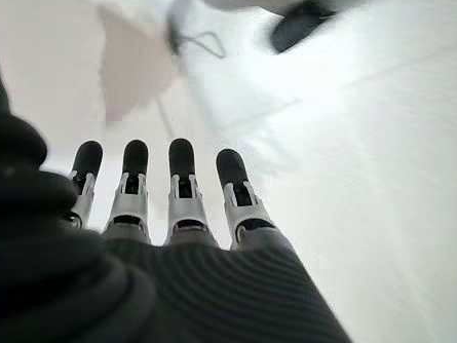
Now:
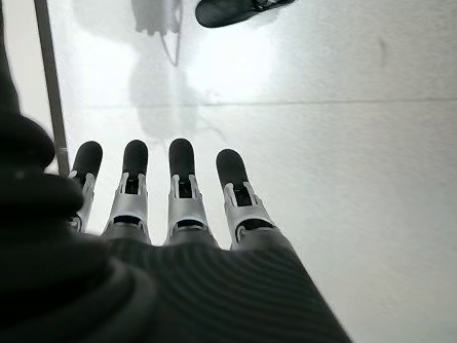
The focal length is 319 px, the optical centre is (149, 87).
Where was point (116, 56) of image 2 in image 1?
[246, 63]
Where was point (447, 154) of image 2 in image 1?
out of view
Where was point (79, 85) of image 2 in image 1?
[216, 107]
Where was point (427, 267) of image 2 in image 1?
out of view
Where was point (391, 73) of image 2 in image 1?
out of view
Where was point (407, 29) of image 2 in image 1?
out of view
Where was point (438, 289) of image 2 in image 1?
out of view
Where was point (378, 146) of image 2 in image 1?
out of view
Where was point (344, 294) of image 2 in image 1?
out of view
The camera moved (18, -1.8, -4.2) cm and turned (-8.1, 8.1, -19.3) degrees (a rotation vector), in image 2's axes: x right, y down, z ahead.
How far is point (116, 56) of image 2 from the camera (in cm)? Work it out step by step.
Match in image 1: (246, 63)
Lens distortion: small
With the camera's turn undone = (246, 63) rotated by (8.1, -8.1, 19.3) degrees = (210, 45)
Disparity in x = 210 - 116 = 94 px
Pixels from centre = 210 - 149 = 61 px
Depth = (focal length * move right - pixels from centre * move ahead) / disparity = (319 * 18 - 61 * (-4.2)) / 94 = (5742 - (-256.2)) / 94 = 5998.2 / 94 = 63.8 cm
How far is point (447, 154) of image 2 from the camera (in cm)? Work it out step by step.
Match in image 1: out of view, so can't triangulate
Estimated depth ~ 61.2 cm
